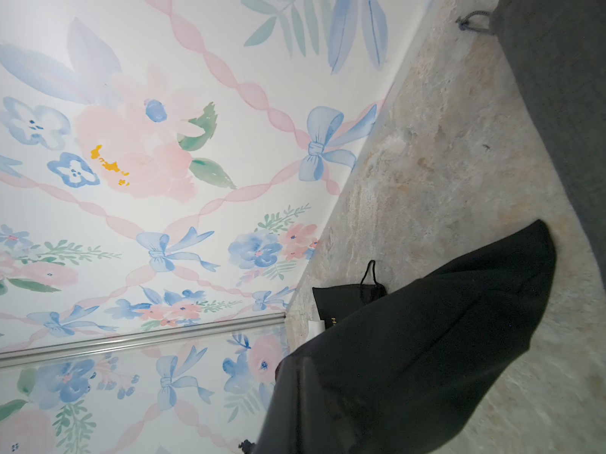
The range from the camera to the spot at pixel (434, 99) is 32.4 cm.
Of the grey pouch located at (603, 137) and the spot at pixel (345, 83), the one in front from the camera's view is the grey pouch located at (603, 137).
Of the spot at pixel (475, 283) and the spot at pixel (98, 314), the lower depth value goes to the spot at pixel (475, 283).
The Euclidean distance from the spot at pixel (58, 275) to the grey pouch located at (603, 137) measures 87.2 cm.
